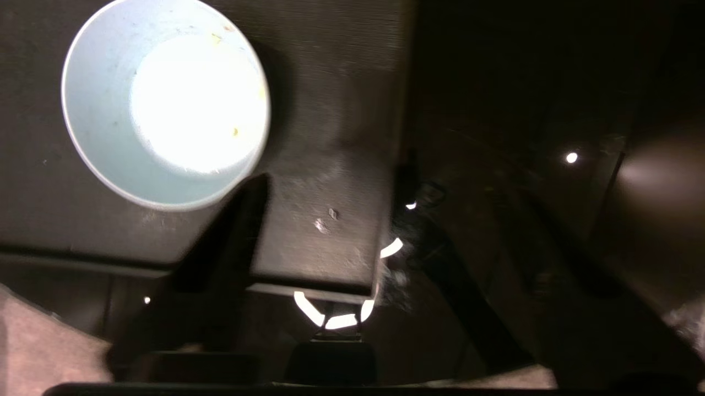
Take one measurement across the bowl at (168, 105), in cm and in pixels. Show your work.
Actual size ≈ 12.7 cm
Edge pixels: (62, 105), (269, 105)
Size in the image = 269 - 62 = 207 px
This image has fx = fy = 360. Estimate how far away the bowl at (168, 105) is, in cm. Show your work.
Distance from the camera = focal length · actual size / size in the image = 360 · 12.7 / 207 = 22.1 cm
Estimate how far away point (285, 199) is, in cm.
23.5
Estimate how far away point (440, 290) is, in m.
0.243
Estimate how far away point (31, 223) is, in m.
0.251
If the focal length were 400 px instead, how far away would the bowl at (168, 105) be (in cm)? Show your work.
Distance from the camera = focal length · actual size / size in the image = 400 · 12.7 / 207 = 24.5 cm
